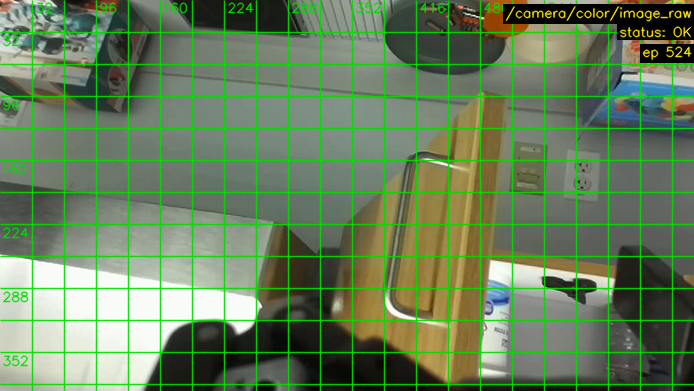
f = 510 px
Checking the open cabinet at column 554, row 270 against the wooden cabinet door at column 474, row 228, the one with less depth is the wooden cabinet door.
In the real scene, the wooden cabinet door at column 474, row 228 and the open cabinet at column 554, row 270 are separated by 46 cm, point to point.
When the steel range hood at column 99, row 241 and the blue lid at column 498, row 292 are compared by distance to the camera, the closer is the steel range hood.
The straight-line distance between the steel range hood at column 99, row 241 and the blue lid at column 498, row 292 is 54 cm.
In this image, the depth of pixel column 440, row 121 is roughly 117 cm.
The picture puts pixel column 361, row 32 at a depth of 114 cm.
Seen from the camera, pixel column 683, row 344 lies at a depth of 12 cm.
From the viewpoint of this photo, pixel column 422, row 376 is 9 cm away.
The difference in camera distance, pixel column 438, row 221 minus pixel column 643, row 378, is -46 cm.
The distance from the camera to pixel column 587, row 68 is 104 cm.
